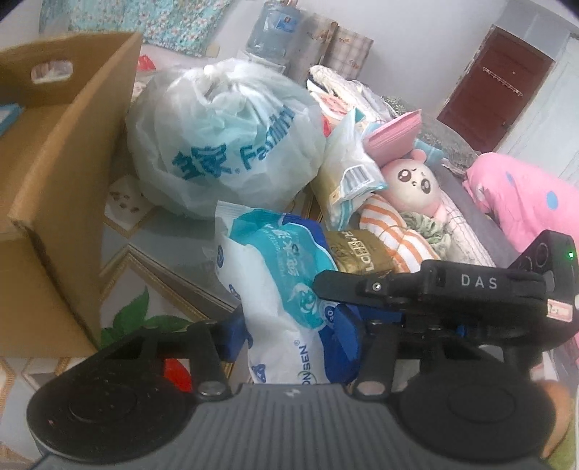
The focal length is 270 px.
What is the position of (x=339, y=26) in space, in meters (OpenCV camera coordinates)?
(0.320, -1.497, 1.362)

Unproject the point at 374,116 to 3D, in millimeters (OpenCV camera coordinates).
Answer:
(161, -255, 468)

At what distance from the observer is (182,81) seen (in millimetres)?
188

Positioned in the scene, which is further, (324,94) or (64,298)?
(324,94)

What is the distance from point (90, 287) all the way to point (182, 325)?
0.228ft

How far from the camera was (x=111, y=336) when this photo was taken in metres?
0.143

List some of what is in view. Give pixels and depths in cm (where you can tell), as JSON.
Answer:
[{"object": "pink notebook", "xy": [394, 133], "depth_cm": 29.8}, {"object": "fruit-patterned tablecloth", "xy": [169, 246], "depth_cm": 20.6}, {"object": "dark red door", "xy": [496, 86], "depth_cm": 177.3}, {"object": "open brown cardboard box", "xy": [61, 188]}]

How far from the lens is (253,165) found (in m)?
0.208

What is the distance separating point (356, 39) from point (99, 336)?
79.15 inches

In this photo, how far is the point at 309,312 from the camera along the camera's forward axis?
0.131 metres

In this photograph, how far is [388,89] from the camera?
2.010m

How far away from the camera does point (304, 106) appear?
0.903 feet

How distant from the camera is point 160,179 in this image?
19.1 centimetres

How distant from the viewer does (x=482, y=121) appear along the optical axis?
2017 mm

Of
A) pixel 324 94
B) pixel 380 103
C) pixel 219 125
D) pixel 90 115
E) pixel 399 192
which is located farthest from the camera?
pixel 380 103

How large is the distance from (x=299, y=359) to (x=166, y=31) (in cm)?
186.6

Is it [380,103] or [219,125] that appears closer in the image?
[219,125]

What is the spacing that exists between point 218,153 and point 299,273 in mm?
121
